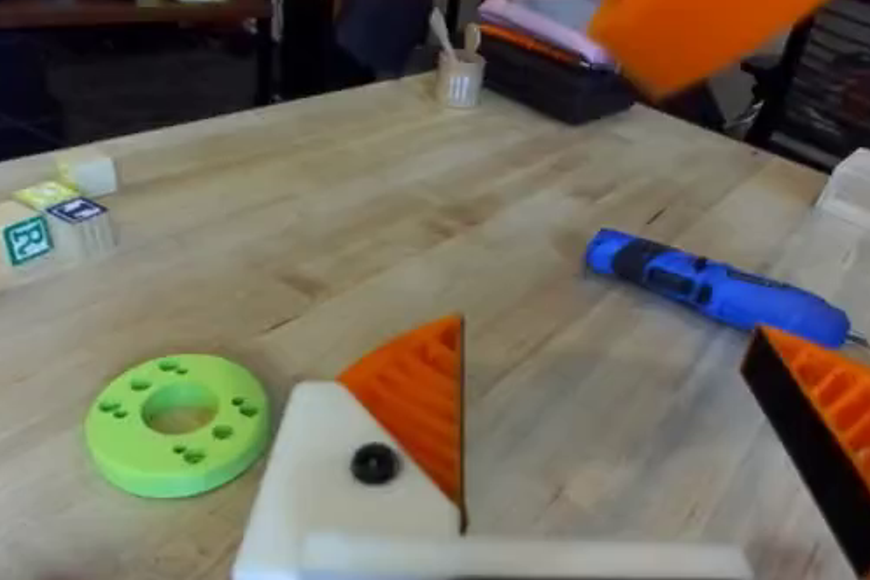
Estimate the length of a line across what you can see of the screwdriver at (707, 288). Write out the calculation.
True span ≈ 25.1 cm
Edge pixels: (586, 249), (866, 339)
Span in pixels = √((866 − 586)² + (339 − 249)²) = 294 px
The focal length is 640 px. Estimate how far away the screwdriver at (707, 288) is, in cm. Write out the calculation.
Distance = focal length × true span ÷ span in pixels = 640 × 25.1 ÷ 294 = 54.6 cm
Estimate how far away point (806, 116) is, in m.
1.668
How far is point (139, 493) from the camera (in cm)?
31.6
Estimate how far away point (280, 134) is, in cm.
69.2
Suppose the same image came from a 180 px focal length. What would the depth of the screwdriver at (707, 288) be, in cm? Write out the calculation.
Distance = focal length × true span ÷ span in pixels = 180 × 25.1 ÷ 294 = 15.4 cm
